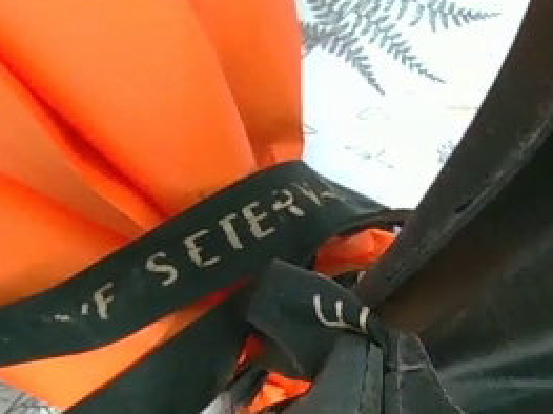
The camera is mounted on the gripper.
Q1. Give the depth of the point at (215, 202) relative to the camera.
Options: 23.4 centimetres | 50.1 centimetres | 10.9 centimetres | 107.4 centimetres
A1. 23.4 centimetres

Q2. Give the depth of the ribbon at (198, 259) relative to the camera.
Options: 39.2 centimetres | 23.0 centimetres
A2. 23.0 centimetres

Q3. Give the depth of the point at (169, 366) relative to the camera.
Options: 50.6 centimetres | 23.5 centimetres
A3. 23.5 centimetres

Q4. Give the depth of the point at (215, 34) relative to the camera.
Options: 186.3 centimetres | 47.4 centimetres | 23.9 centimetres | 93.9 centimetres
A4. 23.9 centimetres

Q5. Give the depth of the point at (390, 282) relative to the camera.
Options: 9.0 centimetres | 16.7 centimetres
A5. 16.7 centimetres

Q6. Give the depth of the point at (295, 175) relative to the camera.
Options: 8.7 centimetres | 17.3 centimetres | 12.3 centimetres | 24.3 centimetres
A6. 24.3 centimetres

